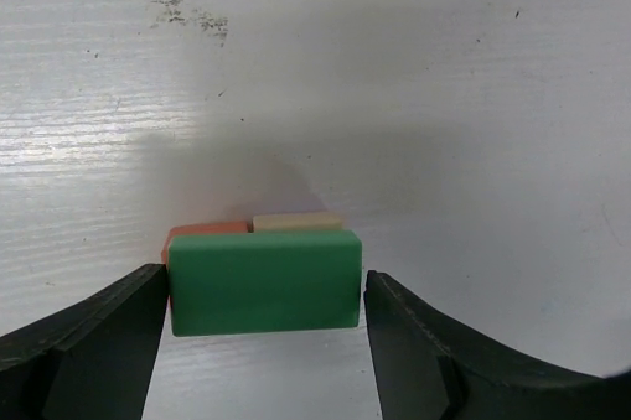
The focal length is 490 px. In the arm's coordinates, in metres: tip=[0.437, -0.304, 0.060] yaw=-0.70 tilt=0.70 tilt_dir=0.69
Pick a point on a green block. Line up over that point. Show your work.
Green block: at (251, 281)
Going straight down, the gripper lands at: (262, 279)
Gap right in the picture ≈ -0.004 m
Gap up in the picture ≈ 0.000 m
Picture right, in the arm's axes = (cos(yaw), sin(yaw)) = (cos(-0.70), sin(-0.70)) = (0.765, -0.644)
Picture up, in the arm's axes = (-sin(yaw), cos(yaw)) = (0.644, 0.765)
Move = gap right × picture right + gap up × picture up = -0.004 × (0.765, -0.644) + 0.000 × (0.644, 0.765) = (-0.003, 0.003) m
Goal = tip + move = (0.437, -0.304) + (-0.003, 0.003) = (0.434, -0.301) m
Distance to move = √((-0.003)² + 0.003²) = 0.004 m
Already lined up (within 0.02 m)? 0.004 < 0.02, so yes
